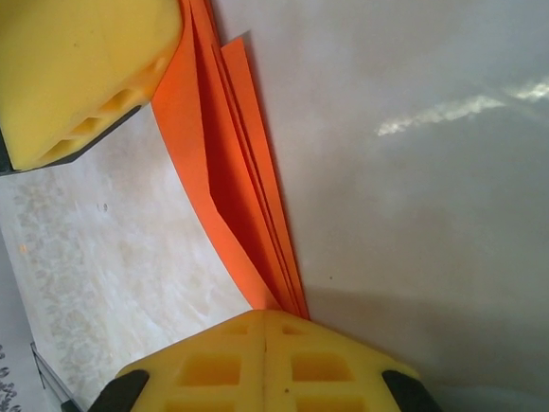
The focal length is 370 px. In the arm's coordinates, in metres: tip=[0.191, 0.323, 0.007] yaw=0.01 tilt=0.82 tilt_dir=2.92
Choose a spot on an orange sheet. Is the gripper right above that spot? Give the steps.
Orange sheet: pixel (205, 108)
Spot straight below the gripper: (273, 326)
Gap right in the image: about -0.015 m
Gap up in the image: about 0.054 m
Image right, in the arm's axes = (cos(yaw), sin(yaw)) = (cos(0.01), sin(0.01)) = (1.000, 0.010)
Image up, in the arm's axes = (-sin(yaw), cos(yaw)) = (-0.010, 1.000)
Move = gap right * image right + gap up * image up = -0.015 * (1.000, 0.010) + 0.054 * (-0.010, 1.000) = (-0.016, 0.054) m
Target = tip + move = (0.191, 0.323) + (-0.016, 0.054) = (0.175, 0.377) m
Length of the move = sqrt((-0.016)^2 + 0.054^2) = 0.056 m
Lined up (within 0.02 m)? 0.056 >= 0.02, so no
